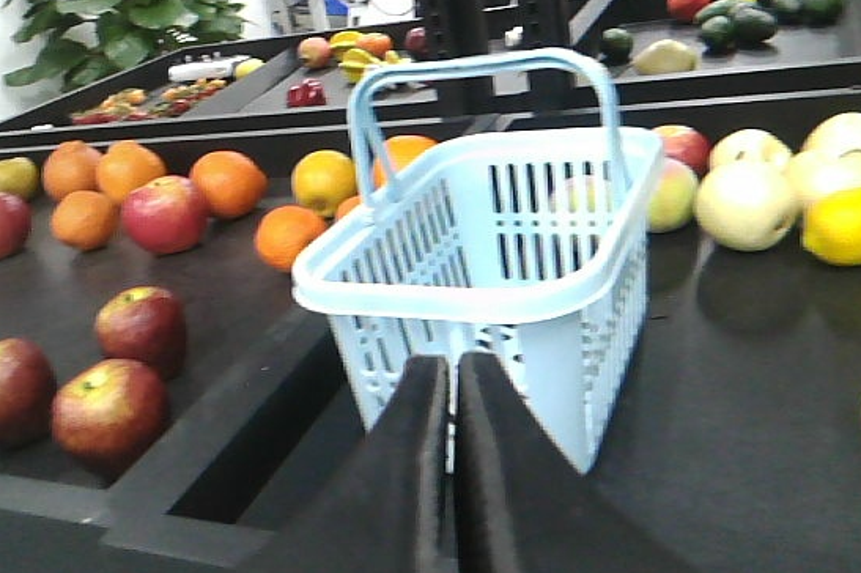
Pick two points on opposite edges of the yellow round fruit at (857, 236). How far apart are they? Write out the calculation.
True size ~ 6.5 cm
Edges: (857, 188), (857, 265)
Size in pixels = 265 - 188 = 77 px
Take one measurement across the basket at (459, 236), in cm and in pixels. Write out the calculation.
True size ~ 22.9 cm
Edges: (348, 214), (645, 275)
Size in pixels = sqrt((645 - 348)**2 + (275 - 214)**2) = 303 px
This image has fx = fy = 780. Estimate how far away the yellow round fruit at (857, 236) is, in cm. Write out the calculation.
Depth = focal length * true size / size in pixels = 780 * 6.5 / 77 = 65.8 cm
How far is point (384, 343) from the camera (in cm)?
46.4
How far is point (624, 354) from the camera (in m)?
0.557
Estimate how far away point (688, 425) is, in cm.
52.0
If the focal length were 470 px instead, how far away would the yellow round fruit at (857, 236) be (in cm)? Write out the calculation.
Depth = focal length * true size / size in pixels = 470 * 6.5 / 77 = 39.7 cm
